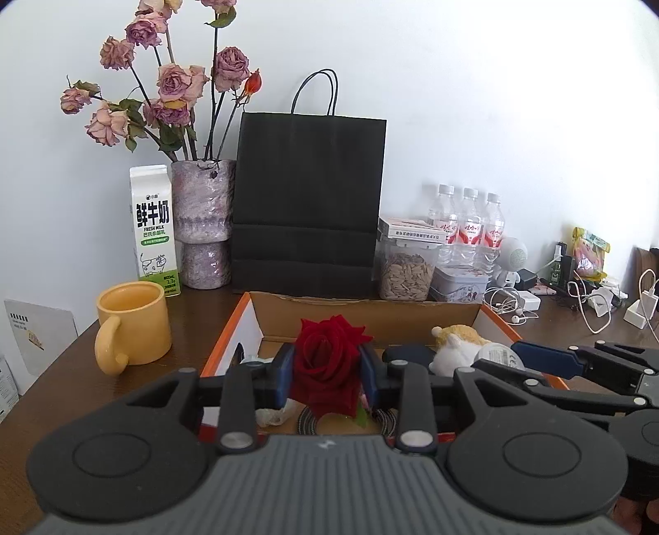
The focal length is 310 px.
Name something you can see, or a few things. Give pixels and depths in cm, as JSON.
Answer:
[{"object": "seed jar", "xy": [406, 267], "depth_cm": 55.0}, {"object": "yellow mug", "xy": [132, 329], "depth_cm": 29.9}, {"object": "black paper bag", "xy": [308, 206], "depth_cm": 51.6}, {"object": "milk carton", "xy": [154, 230], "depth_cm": 45.5}, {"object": "open red-and-orange cardboard box", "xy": [371, 308], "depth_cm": 39.4}]

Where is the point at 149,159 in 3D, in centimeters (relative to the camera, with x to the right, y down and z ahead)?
(-39.2, -25.5, 56.1)

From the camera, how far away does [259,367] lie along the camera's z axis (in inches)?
3.98

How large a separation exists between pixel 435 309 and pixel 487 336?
8.2cm

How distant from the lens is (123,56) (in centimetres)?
32.5

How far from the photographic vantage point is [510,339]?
0.321 metres

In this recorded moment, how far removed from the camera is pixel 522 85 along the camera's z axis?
21.44 inches

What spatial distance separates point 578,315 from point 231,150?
0.858 meters

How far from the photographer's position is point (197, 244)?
1.729ft

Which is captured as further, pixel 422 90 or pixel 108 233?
pixel 108 233

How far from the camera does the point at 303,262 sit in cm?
54.5

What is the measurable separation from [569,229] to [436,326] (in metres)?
0.637

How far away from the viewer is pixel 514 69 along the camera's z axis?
53.0cm

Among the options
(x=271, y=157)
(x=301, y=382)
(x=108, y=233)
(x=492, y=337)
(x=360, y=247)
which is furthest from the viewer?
(x=108, y=233)

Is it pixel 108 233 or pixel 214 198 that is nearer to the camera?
pixel 214 198

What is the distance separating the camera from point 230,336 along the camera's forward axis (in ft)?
0.941

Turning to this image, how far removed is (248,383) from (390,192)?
59.9cm

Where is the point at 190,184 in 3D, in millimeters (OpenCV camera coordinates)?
(-234, -154, 473)
